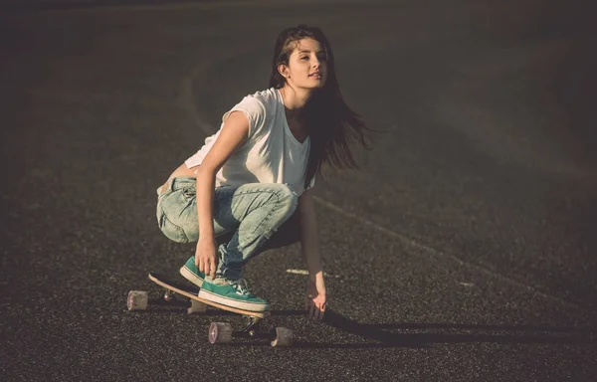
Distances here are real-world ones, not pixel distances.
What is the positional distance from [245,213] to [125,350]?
109 cm

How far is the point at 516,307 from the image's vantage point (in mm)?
11267

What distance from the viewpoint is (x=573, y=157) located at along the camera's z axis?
66.7 ft

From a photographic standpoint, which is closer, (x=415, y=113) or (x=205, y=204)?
(x=205, y=204)

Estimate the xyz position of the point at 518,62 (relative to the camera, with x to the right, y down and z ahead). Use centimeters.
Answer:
(354, -207, 2983)

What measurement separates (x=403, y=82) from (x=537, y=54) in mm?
5398

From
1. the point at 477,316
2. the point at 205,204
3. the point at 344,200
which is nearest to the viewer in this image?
the point at 205,204

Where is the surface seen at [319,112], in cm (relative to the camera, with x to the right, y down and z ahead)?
(12, -43, 1010)

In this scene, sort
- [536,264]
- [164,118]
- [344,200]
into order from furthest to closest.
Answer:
[164,118]
[344,200]
[536,264]

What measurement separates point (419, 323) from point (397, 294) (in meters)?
0.98

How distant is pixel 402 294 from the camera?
1138 centimetres

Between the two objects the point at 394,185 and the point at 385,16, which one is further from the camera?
the point at 385,16

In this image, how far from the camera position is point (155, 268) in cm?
1169

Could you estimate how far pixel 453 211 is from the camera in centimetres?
1548

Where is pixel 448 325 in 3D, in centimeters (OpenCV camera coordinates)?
(84, 76, 1041)

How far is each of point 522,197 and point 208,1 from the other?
24313mm

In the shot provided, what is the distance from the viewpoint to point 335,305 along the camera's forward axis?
10.8m

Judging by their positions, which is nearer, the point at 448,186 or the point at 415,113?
the point at 448,186

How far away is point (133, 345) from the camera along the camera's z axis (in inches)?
355

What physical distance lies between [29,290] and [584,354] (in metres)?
3.11

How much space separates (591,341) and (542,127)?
12.4 metres

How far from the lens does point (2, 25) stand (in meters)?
31.1

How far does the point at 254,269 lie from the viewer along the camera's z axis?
39.2 feet
